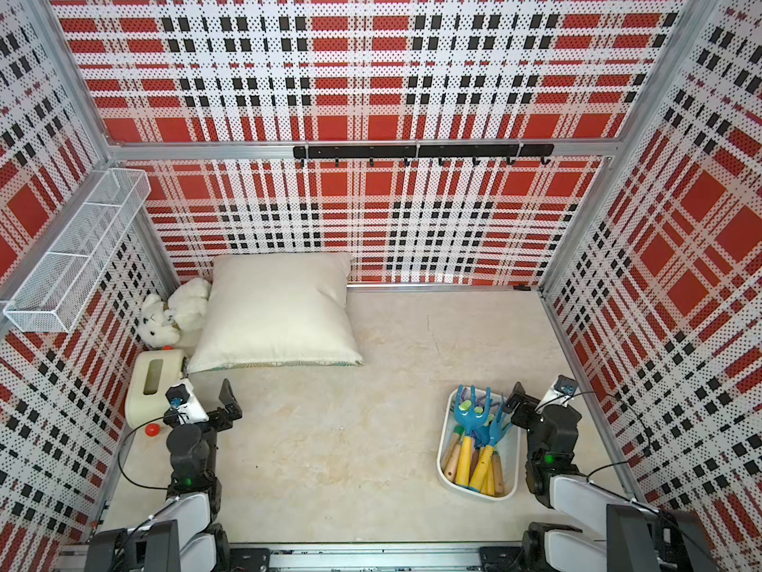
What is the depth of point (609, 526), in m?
0.465
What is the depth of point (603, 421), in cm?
100.2
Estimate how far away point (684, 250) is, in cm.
77.2
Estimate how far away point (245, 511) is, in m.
0.827
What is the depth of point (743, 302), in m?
0.658
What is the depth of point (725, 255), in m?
0.688
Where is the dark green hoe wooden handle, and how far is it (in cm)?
(500, 488), 83.2 cm
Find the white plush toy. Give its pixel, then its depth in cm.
(162, 322), 105.0 cm
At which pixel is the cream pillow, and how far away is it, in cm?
(261, 311), 102.5 cm
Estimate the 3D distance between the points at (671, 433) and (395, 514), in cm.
59.5
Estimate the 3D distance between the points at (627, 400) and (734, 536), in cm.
31.4
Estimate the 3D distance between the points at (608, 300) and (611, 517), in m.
0.706
